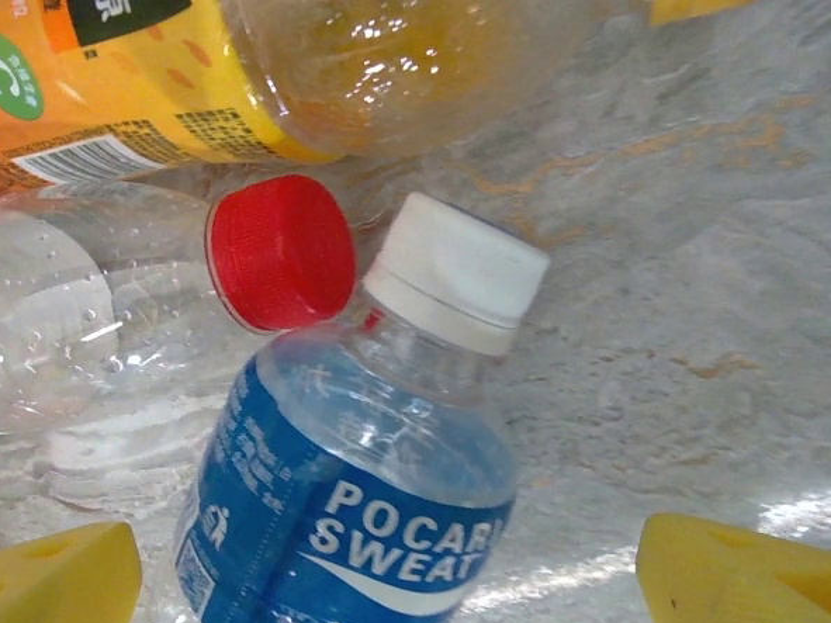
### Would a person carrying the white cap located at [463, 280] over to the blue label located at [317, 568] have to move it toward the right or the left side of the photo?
left

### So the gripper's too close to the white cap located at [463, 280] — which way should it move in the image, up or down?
down

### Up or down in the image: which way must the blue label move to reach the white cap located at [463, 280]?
up

